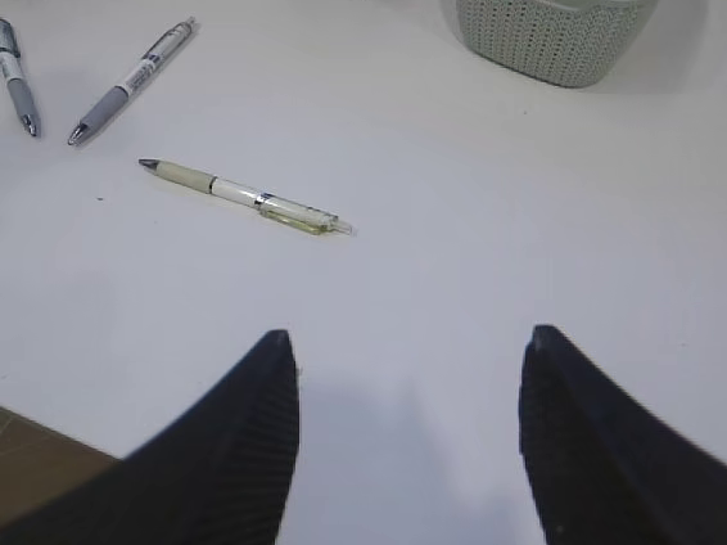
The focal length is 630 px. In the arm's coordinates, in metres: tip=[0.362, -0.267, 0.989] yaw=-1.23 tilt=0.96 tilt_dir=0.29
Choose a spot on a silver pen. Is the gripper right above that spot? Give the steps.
Silver pen: at (116, 99)
Going straight down, the gripper lands at: (369, 494)
Offset right in the picture ~ -0.182 m
Offset up in the picture ~ 0.261 m
Picture right, in the arm's axes = (cos(yaw), sin(yaw)) = (cos(-1.23), sin(-1.23)) = (0.334, -0.942)
Picture up, in the arm's axes = (-sin(yaw), cos(yaw)) = (0.942, 0.334)
Move = offset right * picture right + offset up * picture up = -0.182 * (0.334, -0.942) + 0.261 * (0.942, 0.334) = (0.185, 0.259) m
Goal = tip + move = (0.362, -0.267) + (0.185, 0.259) = (0.547, -0.008) m
Length of the move = sqrt(0.185**2 + 0.259**2) = 0.318 m
Lined up (within 0.02 m)? 0.318 >= 0.02, so no
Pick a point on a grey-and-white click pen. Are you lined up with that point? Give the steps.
Grey-and-white click pen: at (310, 219)
Going straight down, the gripper lands at: (369, 494)
Offset right in the picture ~ -0.041 m
Offset up in the picture ~ 0.161 m
Picture right, in the arm's axes = (cos(yaw), sin(yaw)) = (cos(-1.23), sin(-1.23)) = (0.334, -0.942)
Picture up, in the arm's axes = (-sin(yaw), cos(yaw)) = (0.942, 0.334)
Move = offset right * picture right + offset up * picture up = -0.041 * (0.334, -0.942) + 0.161 * (0.942, 0.334) = (0.138, 0.092) m
Goal = tip + move = (0.362, -0.267) + (0.138, 0.092) = (0.500, -0.175) m
Length of the move = sqrt(0.138**2 + 0.092**2) = 0.166 m
Lined up (within 0.02 m)? 0.166 >= 0.02, so no
